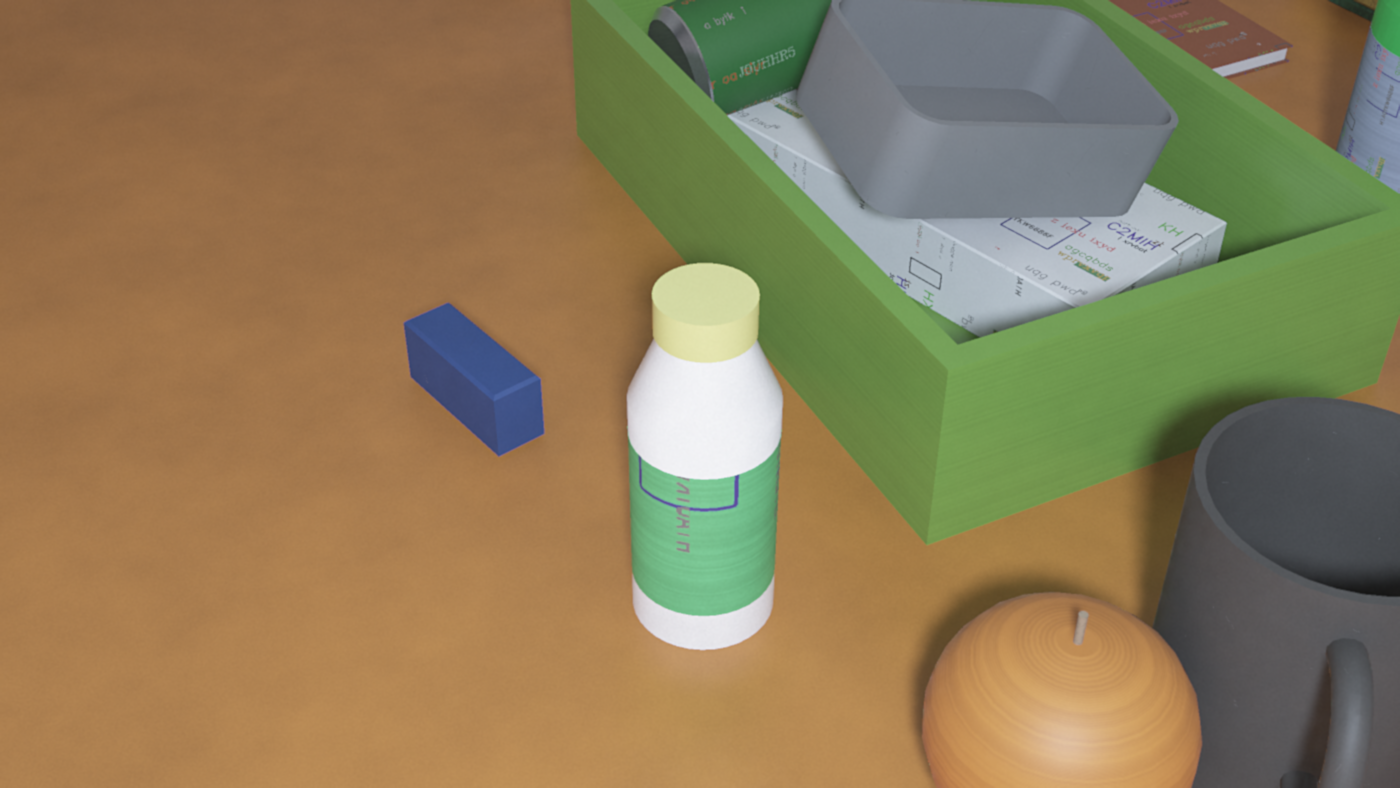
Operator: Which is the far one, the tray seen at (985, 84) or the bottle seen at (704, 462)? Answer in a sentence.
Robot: The tray is farther.
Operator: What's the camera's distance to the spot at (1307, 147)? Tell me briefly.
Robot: About 24.6 inches from the camera.
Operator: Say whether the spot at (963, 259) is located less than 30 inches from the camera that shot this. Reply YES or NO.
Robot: YES.
